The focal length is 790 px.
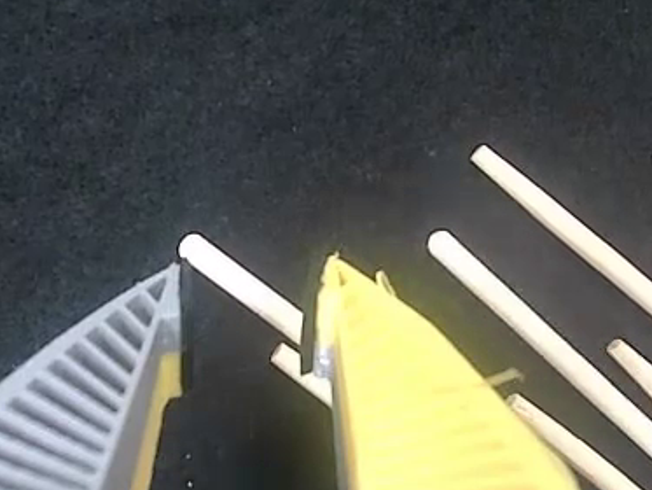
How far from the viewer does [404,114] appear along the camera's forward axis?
176 millimetres

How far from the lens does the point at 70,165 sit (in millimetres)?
160

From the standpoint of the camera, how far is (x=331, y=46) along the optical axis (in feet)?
0.57

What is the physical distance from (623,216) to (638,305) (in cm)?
2.0

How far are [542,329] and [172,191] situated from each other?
3.30 inches

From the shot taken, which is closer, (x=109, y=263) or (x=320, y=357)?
(x=320, y=357)

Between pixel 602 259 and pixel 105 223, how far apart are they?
4.21 inches

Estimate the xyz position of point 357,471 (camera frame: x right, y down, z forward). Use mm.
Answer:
(3, 25, 91)

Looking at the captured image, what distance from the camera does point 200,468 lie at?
0.521ft

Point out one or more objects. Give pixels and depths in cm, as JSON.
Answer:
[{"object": "loose chopstick", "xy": [238, 286], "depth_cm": 16.4}]

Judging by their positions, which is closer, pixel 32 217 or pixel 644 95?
pixel 32 217

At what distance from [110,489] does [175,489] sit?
2.88 inches

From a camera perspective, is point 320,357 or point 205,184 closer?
point 320,357

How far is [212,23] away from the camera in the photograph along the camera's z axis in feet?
0.56

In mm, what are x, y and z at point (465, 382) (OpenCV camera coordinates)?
(18, 18, 107)

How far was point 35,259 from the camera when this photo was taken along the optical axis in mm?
156

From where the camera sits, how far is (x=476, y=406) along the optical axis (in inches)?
4.03

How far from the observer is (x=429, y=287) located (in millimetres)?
173
